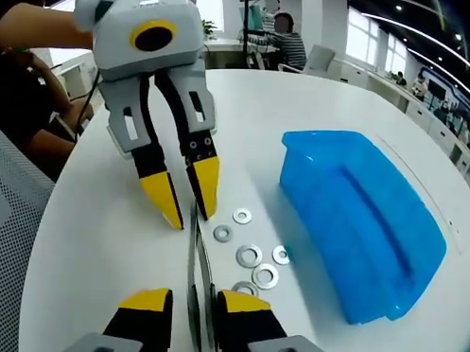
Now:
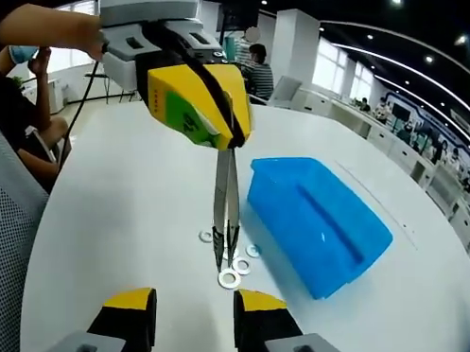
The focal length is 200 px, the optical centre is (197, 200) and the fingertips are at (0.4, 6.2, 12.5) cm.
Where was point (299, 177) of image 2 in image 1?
[342, 155]
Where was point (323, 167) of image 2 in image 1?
[371, 144]
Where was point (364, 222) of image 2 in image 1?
[416, 218]
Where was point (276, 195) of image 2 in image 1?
[314, 178]
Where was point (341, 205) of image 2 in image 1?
[391, 194]
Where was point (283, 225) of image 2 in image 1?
[320, 219]
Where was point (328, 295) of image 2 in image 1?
[366, 321]
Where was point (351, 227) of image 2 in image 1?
[401, 224]
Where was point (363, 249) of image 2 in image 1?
[413, 255]
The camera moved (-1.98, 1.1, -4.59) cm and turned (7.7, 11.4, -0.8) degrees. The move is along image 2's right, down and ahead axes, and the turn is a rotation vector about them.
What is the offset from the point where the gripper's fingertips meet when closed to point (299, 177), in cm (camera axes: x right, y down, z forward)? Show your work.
In image 1: (342, 155)
Lens distortion: too large to triangulate
Estimated depth ≈ 26.7 cm
Right of the camera ≈ 15.1 cm
Down from the camera ≈ -3.4 cm
From the fingertips = (right, down, depth) - fingertips = (15.1, -3.4, 26.7) - (0.4, 6.2, 12.5) = (14.7, -9.6, 14.2) cm
Between the fingers? no
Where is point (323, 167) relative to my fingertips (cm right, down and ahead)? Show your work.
In image 1: (371, 144)
Lens distortion: too large to triangulate
Estimated depth ≈ 24.0 cm
Right of the camera ≈ 17.9 cm
Down from the camera ≈ -4.6 cm
From the fingertips = (right, down, depth) - fingertips = (17.9, -4.6, 24.0) - (0.4, 6.2, 12.5) = (17.5, -10.8, 11.5) cm
Between the fingers? no
